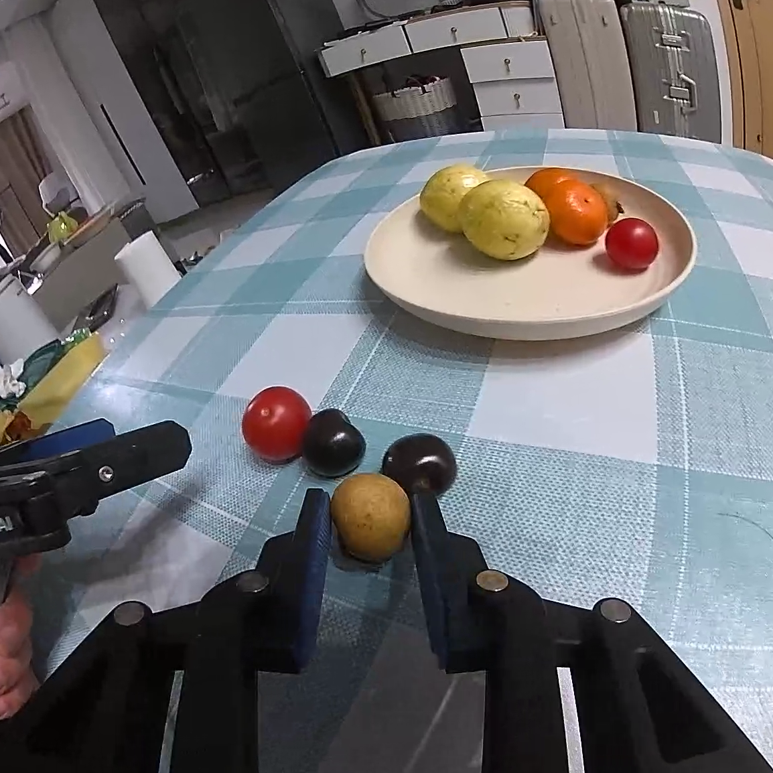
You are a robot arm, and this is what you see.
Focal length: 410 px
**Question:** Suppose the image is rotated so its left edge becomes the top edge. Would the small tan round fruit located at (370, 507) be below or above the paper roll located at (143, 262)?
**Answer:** below

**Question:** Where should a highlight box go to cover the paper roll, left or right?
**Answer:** left

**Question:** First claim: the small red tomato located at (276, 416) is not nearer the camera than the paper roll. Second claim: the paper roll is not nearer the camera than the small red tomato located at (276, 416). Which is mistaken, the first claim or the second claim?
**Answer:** the first claim

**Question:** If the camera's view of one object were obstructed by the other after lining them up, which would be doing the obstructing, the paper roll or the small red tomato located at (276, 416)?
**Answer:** the small red tomato

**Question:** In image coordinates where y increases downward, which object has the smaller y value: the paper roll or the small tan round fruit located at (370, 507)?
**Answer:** the paper roll

